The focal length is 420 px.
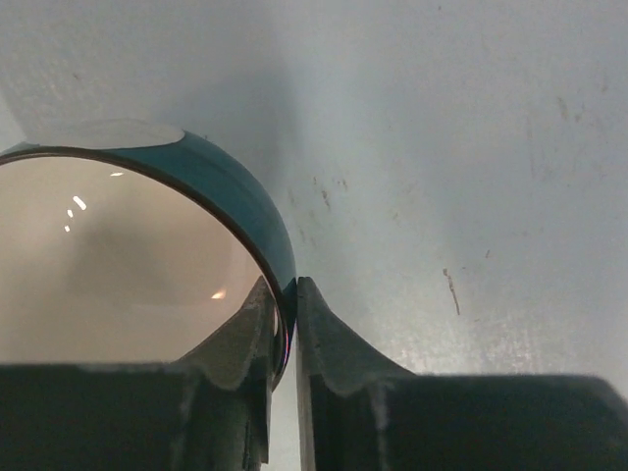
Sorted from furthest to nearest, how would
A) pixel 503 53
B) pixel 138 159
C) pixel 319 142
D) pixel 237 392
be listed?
1. pixel 319 142
2. pixel 503 53
3. pixel 138 159
4. pixel 237 392

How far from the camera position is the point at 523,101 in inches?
5.89

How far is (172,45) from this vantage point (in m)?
0.152

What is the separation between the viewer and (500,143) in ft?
0.515

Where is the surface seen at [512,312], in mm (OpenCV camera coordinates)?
(87, 34, 191)

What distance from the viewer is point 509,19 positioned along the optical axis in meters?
0.138

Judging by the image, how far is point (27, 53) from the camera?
158 millimetres

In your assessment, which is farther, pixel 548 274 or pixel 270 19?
pixel 548 274

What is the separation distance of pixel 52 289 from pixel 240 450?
0.137 metres

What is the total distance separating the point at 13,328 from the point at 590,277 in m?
0.226

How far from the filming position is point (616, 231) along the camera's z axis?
168 millimetres

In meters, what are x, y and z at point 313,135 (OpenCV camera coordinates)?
(0.000, -0.038, 0.163)

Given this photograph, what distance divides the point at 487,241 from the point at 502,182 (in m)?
0.026

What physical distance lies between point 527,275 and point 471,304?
0.026m

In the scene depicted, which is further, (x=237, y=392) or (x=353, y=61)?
(x=353, y=61)

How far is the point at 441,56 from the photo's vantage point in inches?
5.72

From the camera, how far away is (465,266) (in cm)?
18.3

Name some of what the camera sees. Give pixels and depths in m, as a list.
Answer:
- bowl (106, 255): 0.164 m
